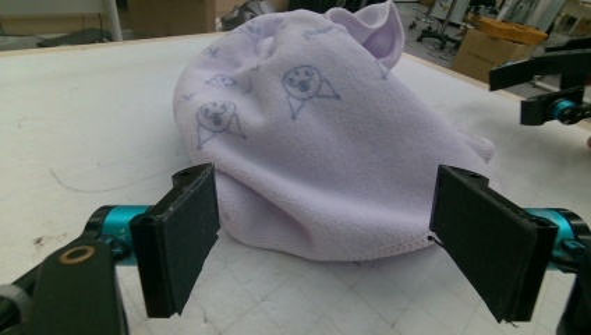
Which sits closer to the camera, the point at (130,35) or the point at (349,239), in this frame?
the point at (349,239)
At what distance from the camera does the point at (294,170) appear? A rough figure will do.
16 centimetres
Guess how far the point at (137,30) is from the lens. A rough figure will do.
209 centimetres
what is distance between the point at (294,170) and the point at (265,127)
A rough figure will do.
3 centimetres
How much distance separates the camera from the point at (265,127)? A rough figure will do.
16 centimetres
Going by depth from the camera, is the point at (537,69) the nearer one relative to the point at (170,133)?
no
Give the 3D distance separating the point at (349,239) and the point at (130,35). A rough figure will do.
248 centimetres
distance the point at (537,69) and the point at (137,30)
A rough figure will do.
240 centimetres
